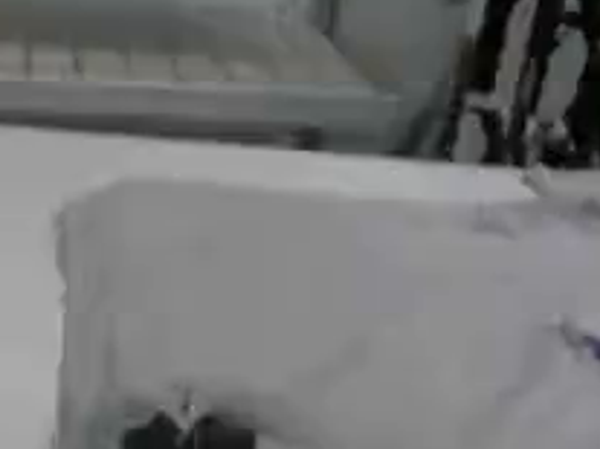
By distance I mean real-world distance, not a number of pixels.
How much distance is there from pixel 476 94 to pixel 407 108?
291mm

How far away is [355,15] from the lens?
4.370ft

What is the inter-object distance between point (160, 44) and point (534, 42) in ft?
1.547

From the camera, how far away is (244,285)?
53.1 centimetres

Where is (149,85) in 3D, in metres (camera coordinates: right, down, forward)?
(-0.171, -0.156, 1.059)

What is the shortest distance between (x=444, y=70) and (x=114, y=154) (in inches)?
18.84

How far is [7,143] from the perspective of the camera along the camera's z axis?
2.179 feet

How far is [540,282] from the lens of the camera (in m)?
0.598

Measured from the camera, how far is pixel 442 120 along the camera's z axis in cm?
105.2

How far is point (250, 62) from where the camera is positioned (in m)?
1.226

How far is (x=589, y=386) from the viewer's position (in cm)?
49.5

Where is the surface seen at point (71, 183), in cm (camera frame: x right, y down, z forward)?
(-15.2, -2.7, 61.9)

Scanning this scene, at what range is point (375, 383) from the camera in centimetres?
46.3

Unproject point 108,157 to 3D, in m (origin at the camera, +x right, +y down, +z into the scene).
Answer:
(-0.138, -0.048, 0.672)

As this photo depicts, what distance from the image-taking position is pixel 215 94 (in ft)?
3.525

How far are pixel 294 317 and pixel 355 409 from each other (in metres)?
0.081

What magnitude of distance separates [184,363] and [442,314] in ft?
0.520
